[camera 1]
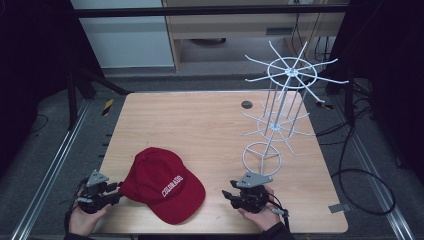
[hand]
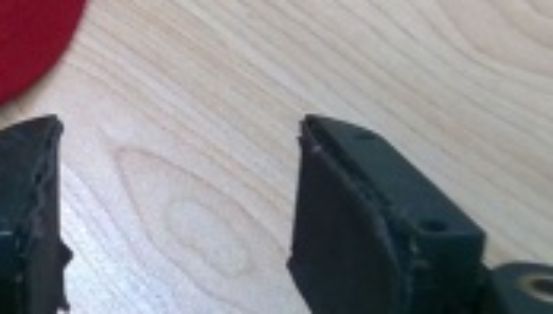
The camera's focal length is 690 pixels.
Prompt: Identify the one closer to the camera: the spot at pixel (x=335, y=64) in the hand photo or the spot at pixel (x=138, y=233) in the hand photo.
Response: Looks like the spot at pixel (x=138, y=233) in the hand photo.

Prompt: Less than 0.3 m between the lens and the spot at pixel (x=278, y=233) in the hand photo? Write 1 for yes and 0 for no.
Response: 1

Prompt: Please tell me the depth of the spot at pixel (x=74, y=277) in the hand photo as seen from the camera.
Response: 0.151 m.

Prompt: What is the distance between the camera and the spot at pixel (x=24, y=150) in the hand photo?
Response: Maybe 0.085 m.

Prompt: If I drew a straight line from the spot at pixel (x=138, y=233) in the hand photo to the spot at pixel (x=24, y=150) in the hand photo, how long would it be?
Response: Approximately 0.076 m.

